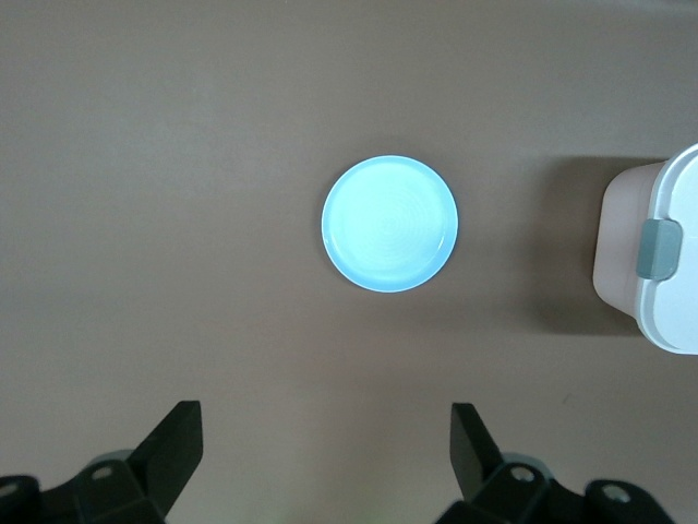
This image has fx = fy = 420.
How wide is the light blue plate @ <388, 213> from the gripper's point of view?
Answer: about 18.5 cm
